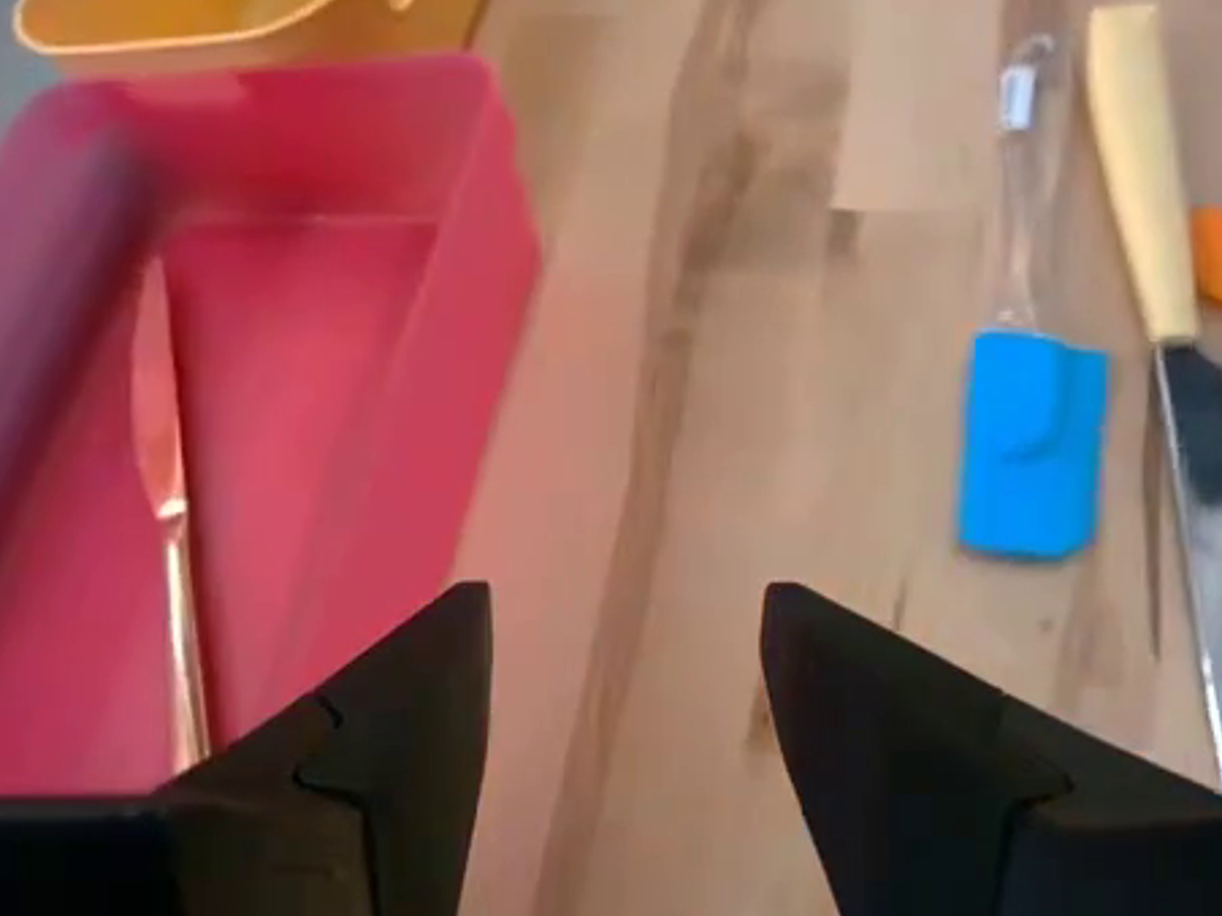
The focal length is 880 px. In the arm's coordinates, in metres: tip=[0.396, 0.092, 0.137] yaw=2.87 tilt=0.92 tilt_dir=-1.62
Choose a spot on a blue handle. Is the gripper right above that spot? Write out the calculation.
Blue handle: pixel (1028, 443)
Going straight down, the gripper lands at: (736, 796)
Gap right in the image ~ 0.081 m
Gap up in the image ~ 0.078 m
Image right, in the arm's axes = (cos(yaw), sin(yaw)) = (cos(2.87), sin(2.87)) = (-0.963, 0.268)
Image up, in the arm's axes = (-sin(yaw), cos(yaw)) = (-0.268, -0.963)
Move = gap right * image right + gap up * image up = 0.081 * (-0.963, 0.268) + 0.078 * (-0.268, -0.963) = (-0.099, -0.053) m
New position = tip + move = (0.396, 0.092) + (-0.099, -0.053) = (0.297, 0.039) m
Distance to move = sqrt((-0.099)**2 + (-0.053)**2) = 0.112 m
Lined up (within 0.02 m)? 0.112 >= 0.02, so no
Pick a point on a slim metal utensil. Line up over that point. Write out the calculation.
Slim metal utensil: pixel (166, 513)
Going straight down, the gripper lands at: (736, 796)
Gap right in the image ~ -0.174 m
Gap up in the image ~ 0.094 m
Image right, in the arm's axes = (cos(yaw), sin(yaw)) = (cos(2.87), sin(2.87)) = (-0.963, 0.268)
Image up, in the arm's axes = (-sin(yaw), cos(yaw)) = (-0.268, -0.963)
Move = gap right * image right + gap up * image up = -0.174 * (-0.963, 0.268) + 0.094 * (-0.268, -0.963) = (0.142, -0.137) m
New position = tip + move = (0.396, 0.092) + (0.142, -0.137) = (0.538, -0.045) m
Distance to move = sqrt(0.142**2 + (-0.137)**2) = 0.197 m
Already lined up (within 0.02 m)? 0.197 >= 0.02, so no
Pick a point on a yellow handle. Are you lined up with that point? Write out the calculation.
Yellow handle: pixel (1139, 161)
Going straight down, the gripper lands at: (736, 796)
Gap right in the image ~ 0.128 m
Gap up in the image ~ 0.155 m
Image right, in the arm's axes = (cos(yaw), sin(yaw)) = (cos(2.87), sin(2.87)) = (-0.963, 0.268)
Image up, in the arm's axes = (-sin(yaw), cos(yaw)) = (-0.268, -0.963)
Move = gap right * image right + gap up * image up = 0.128 * (-0.963, 0.268) + 0.155 * (-0.268, -0.963) = (-0.165, -0.115) m
New position = tip + move = (0.396, 0.092) + (-0.165, -0.115) = (0.231, -0.023) m
Distance to move = sqrt((-0.165)**2 + (-0.115)**2) = 0.201 m
Lined up (within 0.02 m)? 0.201 >= 0.02, so no
